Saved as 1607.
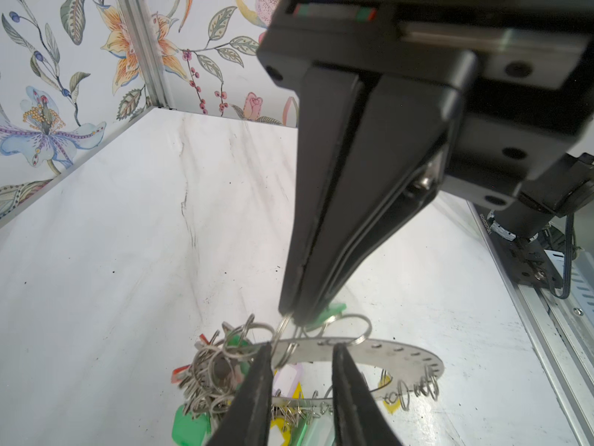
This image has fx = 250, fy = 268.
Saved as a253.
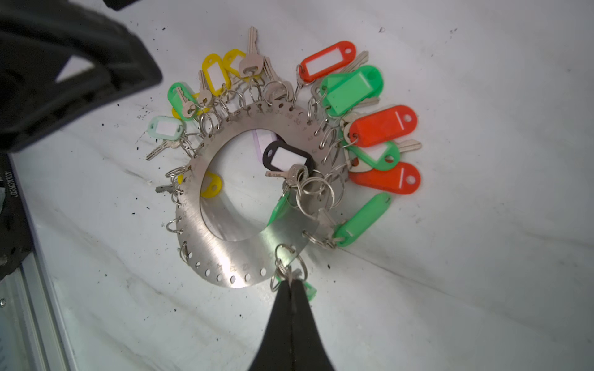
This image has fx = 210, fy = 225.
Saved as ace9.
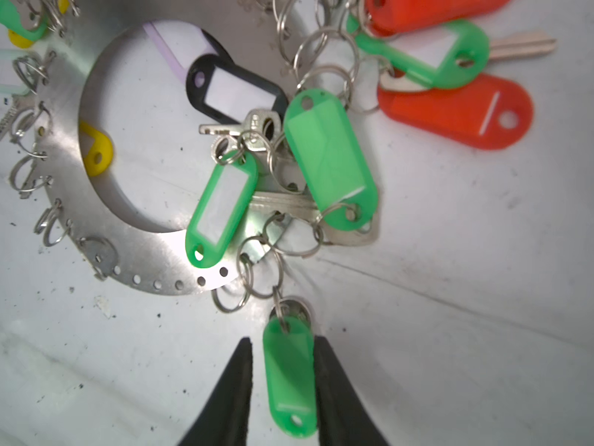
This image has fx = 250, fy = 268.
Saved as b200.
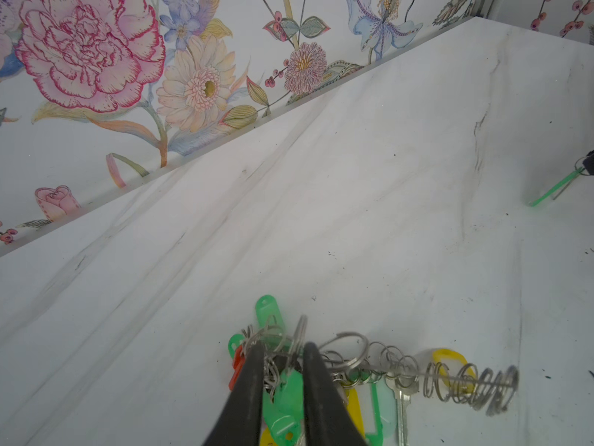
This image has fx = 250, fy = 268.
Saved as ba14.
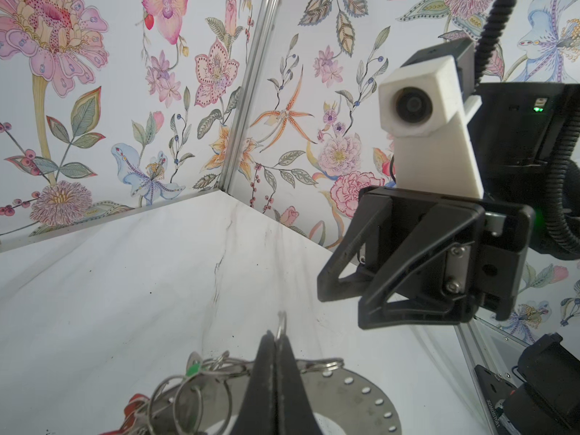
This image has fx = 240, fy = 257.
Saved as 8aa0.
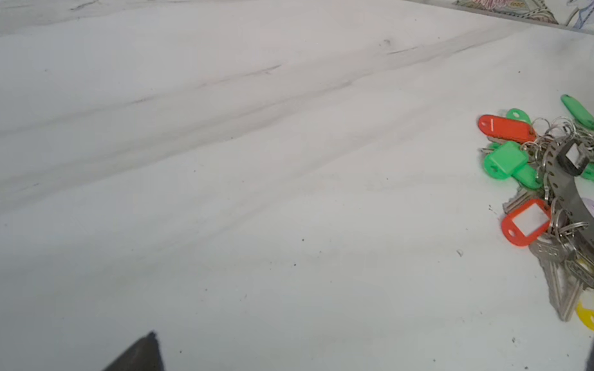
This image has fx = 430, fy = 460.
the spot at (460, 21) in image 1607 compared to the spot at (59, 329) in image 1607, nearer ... the spot at (460, 21) in image 1607
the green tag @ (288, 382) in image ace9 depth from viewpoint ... 0.091 meters
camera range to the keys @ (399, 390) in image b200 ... 0.207 meters
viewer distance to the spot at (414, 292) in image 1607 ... 0.327 meters
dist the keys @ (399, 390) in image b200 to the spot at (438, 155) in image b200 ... 0.269 meters
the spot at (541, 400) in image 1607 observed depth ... 0.254 meters
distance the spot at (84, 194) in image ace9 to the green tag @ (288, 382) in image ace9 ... 0.125 meters
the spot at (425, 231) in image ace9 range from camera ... 0.095 meters
